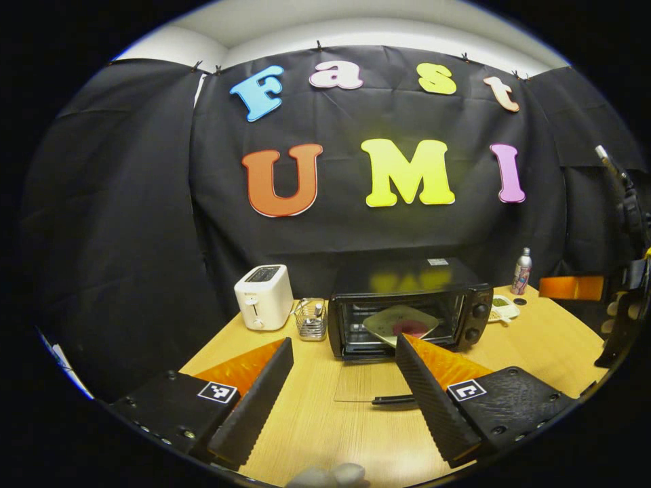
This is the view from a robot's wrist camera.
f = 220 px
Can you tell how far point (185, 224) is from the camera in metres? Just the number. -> 0.660
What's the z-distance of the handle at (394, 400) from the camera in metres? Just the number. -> 0.253
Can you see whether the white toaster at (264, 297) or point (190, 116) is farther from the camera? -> point (190, 116)
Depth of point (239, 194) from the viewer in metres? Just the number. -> 0.731
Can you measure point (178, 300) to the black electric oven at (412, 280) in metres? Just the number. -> 0.743
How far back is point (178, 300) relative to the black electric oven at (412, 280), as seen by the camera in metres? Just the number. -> 0.226
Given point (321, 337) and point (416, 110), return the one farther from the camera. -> point (416, 110)
